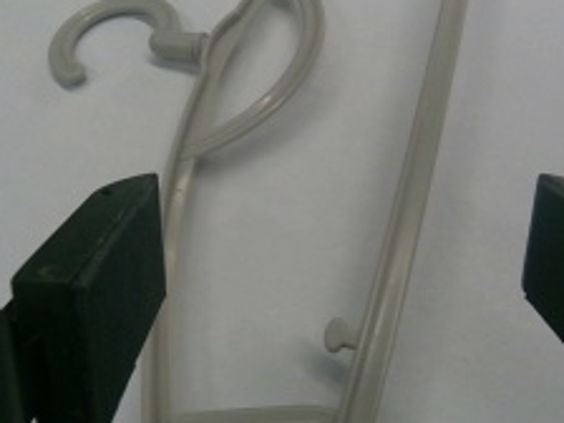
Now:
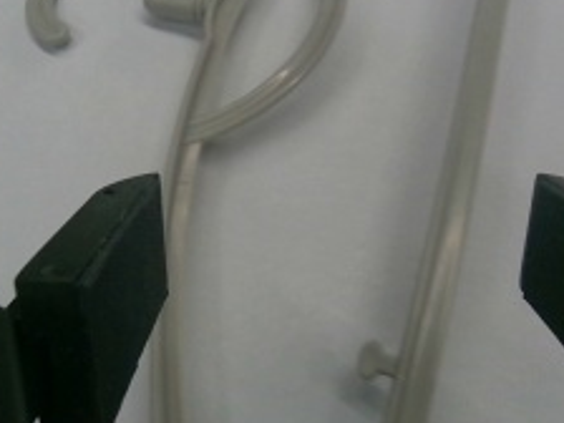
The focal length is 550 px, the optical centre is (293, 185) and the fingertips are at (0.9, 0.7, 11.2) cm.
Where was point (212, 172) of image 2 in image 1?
[204, 186]
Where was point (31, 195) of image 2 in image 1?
[45, 208]
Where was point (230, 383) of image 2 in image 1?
[213, 362]
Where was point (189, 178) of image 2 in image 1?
[183, 190]
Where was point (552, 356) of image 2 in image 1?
[511, 340]
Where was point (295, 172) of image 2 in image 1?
[277, 183]
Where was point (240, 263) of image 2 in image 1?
[226, 261]
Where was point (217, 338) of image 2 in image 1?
[204, 325]
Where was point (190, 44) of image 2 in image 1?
[189, 79]
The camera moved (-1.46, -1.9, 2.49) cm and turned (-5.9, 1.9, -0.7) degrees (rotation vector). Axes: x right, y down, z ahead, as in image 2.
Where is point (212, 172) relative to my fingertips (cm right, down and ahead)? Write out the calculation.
Match in image 1: (204, 186)
Lens distortion: small
With the camera's turn undone = (204, 186) rotated by (5.9, -1.9, 0.7) degrees = (185, 128)
Parallax in y = 128 - 172 = -44 px
Pixels from centre = 128 - 185 = -57 px
Depth = (focal length · move down - pixels from centre · move ahead) / parallax = (550 · (-1.9) - (-57) · 2.49) / (-44) = (-1045 - (-141.93)) / (-44) = -903.07 / (-44) = 20.5 cm
Right of the camera = (x - centre x) · depth / focal length = (212 - 293) · 20.5 / 550 = -3.0 cm
Down from the camera = (y - centre y) · depth / focal length = (172 - 185) · 20.5 / 550 = -0.5 cm
From the fingertips = (right, down, depth) - fingertips = (-3.0, -0.5, 20.5) - (0.9, 0.7, 11.2) = (-3.9, -1.2, 9.3) cm
Would the fingertips close on that exact spot? no
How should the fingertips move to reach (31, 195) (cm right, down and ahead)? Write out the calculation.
Match in image 1: (45, 208)
Lens distortion: small
With the camera's turn undone = (45, 208) rotated by (5.9, -1.9, 0.7) degrees = (22, 148)
Parallax in y = 148 - 195 = -47 px
Pixels from centre = 148 - 185 = -37 px
Depth = (focal length · move down - pixels from centre · move ahead) / parallax = (550 · (-1.9) - (-37) · 2.49) / (-47) = (-1045 - (-92.13)) / (-47) = -952.87 / (-47) = 20.3 cm
Right of the camera = (x - centre x) · depth / focal length = (31 - 293) · 20.3 / 550 = -9.7 cm
Down from the camera = (y - centre y) · depth / focal length = (195 - 185) · 20.3 / 550 = 0.4 cm
From the fingertips = (right, down, depth) - fingertips = (-9.7, 0.4, 20.3) - (0.9, 0.7, 11.2) = (-10.6, -0.3, 9.1) cm
Would the fingertips close on that exact spot? no
